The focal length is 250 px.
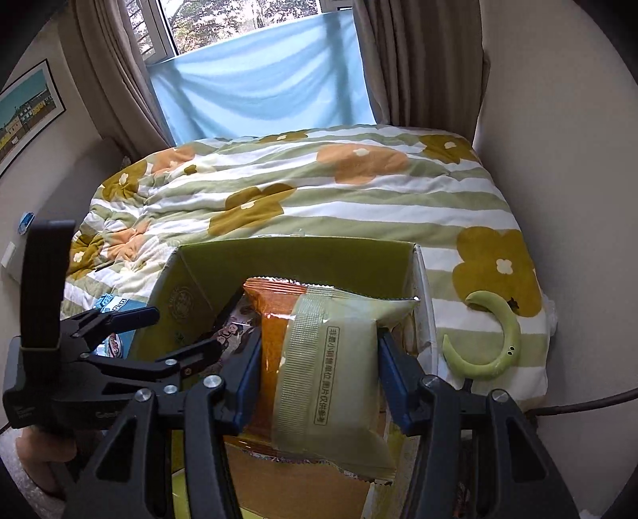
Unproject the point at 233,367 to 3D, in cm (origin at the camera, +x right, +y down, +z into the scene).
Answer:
(-3.3, 3.6, 8.3)

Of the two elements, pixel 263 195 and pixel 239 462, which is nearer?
pixel 239 462

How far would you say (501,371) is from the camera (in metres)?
0.34

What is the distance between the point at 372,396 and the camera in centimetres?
9.0

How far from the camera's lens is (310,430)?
84mm

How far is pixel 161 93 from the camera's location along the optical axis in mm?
954

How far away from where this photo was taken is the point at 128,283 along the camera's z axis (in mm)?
674

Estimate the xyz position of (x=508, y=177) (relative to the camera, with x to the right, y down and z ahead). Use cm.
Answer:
(74.2, -37.0, 69.2)

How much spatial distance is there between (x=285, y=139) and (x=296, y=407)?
3.625 ft

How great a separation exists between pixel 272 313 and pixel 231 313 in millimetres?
114

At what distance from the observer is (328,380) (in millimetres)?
92

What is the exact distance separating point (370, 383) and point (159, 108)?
1.71 m

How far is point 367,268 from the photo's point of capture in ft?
0.69

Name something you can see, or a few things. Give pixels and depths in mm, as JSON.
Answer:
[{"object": "green-striped flowered quilt", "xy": [319, 191], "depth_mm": 704}]

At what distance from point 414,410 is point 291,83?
1.40 metres

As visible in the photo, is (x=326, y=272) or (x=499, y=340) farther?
(x=499, y=340)

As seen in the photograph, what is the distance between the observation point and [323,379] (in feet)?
0.30

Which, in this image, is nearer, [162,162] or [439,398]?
[439,398]
